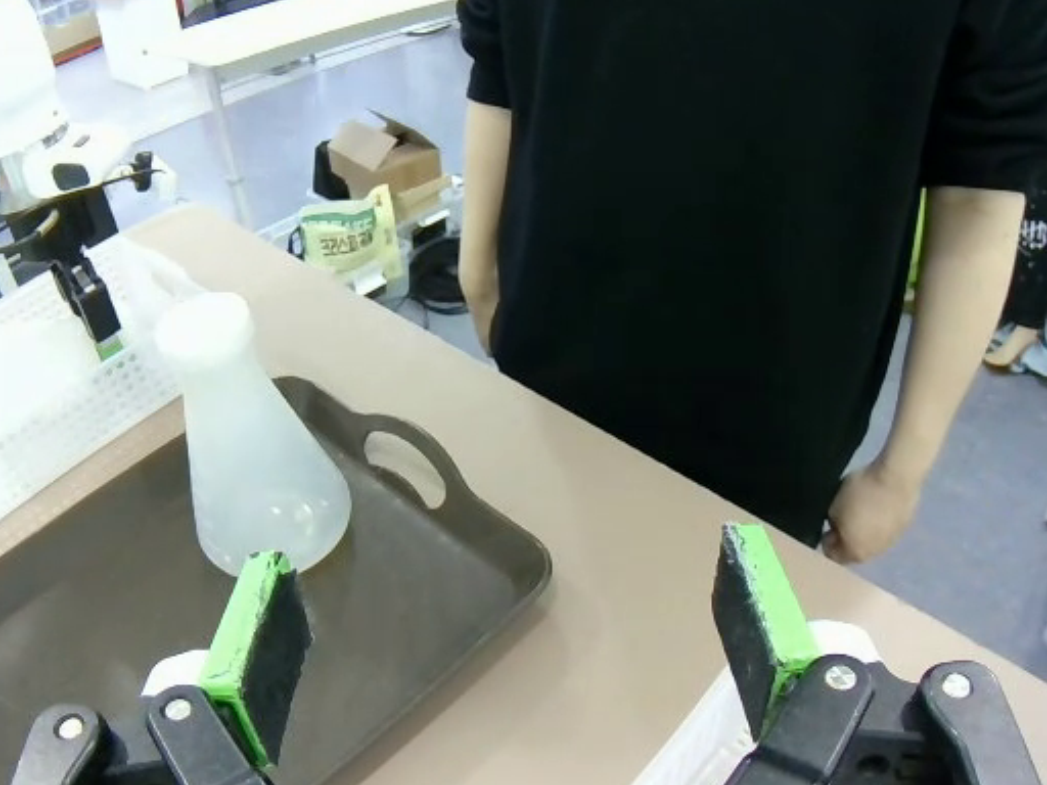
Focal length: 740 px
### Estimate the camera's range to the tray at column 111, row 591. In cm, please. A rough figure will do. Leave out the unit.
44

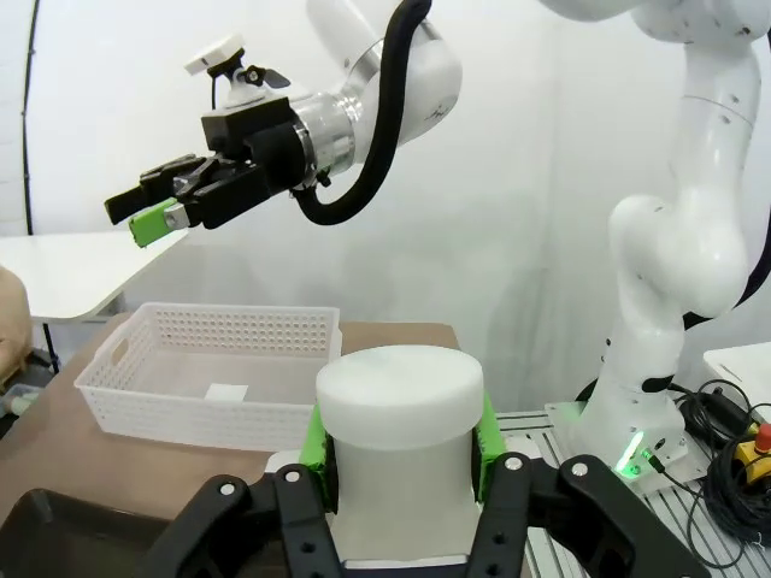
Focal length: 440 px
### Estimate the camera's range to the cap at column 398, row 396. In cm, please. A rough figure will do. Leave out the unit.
11

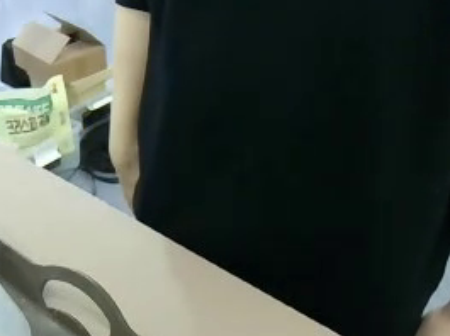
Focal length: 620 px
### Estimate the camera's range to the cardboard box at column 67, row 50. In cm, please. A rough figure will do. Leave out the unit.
224

